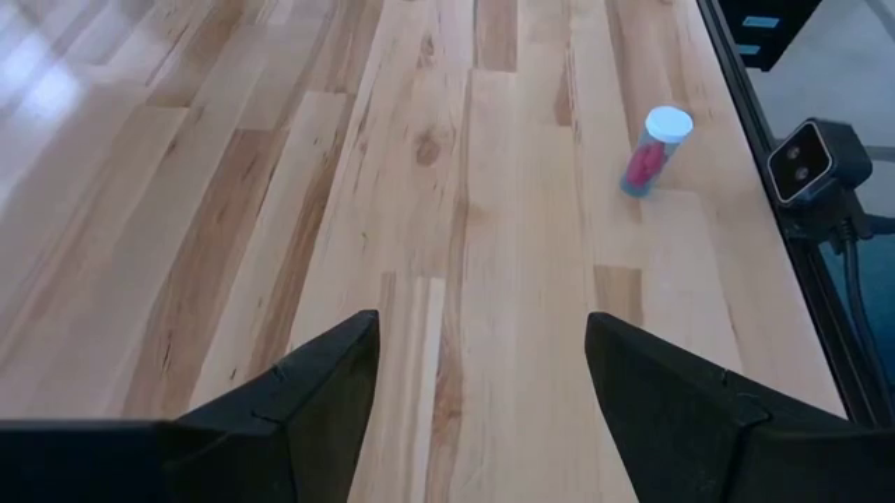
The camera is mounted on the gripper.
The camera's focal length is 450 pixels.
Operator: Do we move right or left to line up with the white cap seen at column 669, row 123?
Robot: right
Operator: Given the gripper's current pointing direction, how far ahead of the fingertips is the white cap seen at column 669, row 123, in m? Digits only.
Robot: 0.193
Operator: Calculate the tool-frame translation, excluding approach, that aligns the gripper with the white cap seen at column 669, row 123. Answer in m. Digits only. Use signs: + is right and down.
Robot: (0.124, -0.037)
